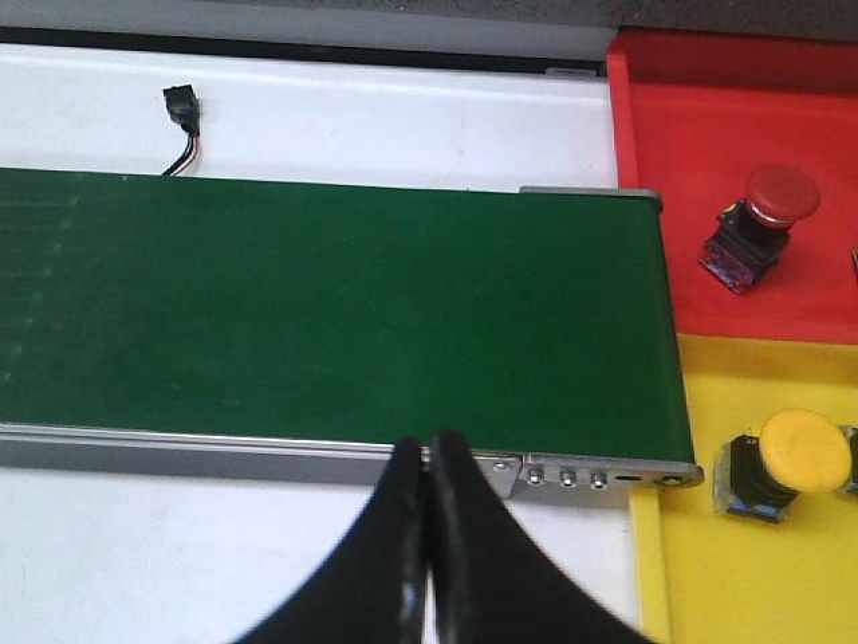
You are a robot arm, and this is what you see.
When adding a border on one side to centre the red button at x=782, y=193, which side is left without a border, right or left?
left
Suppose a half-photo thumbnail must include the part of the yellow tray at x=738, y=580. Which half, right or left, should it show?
right
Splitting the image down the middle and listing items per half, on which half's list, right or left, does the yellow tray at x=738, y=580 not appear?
left
